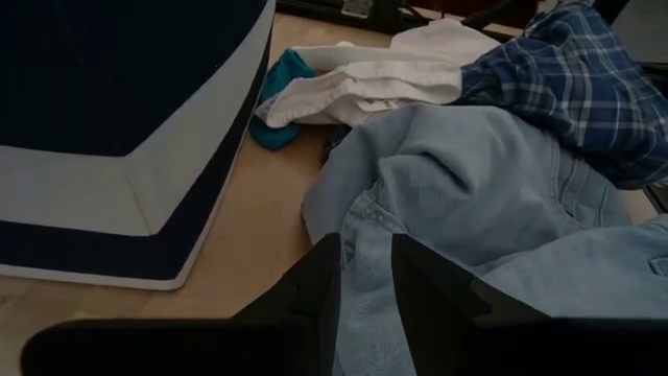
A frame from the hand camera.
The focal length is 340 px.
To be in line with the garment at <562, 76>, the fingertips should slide 19 centimeters right.
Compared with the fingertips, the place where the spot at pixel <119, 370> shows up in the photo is lower.
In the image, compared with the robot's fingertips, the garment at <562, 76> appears higher.
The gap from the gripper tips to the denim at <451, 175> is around 12 centimeters.
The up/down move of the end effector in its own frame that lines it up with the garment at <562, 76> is 5 centimeters up.
